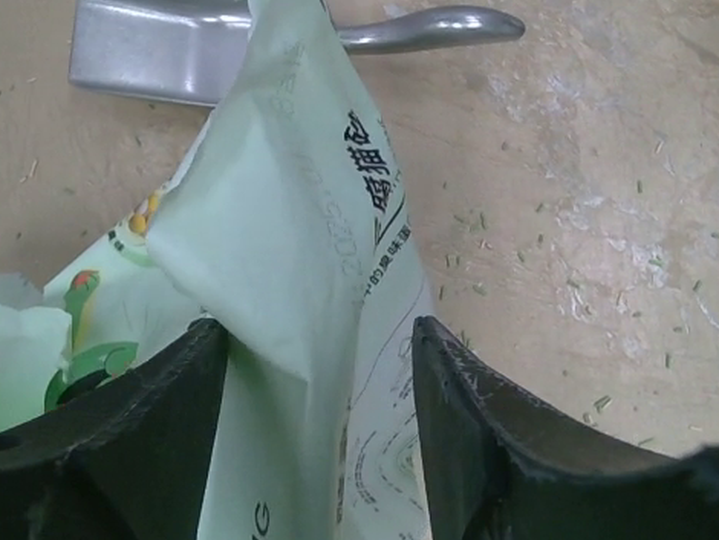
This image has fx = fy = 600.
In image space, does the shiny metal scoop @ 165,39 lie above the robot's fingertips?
Yes.

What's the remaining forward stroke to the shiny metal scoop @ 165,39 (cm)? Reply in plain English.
Moving straight along its axis, the tool tip reaches the level of the shiny metal scoop @ 165,39 after 21.7 cm.

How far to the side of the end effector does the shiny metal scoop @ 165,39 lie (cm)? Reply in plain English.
The horizontal offset in the image from the tool tip to the shiny metal scoop @ 165,39 is 9.3 cm to the left.

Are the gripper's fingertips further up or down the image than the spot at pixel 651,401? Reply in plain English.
The gripper's fingertips are further up in the image.

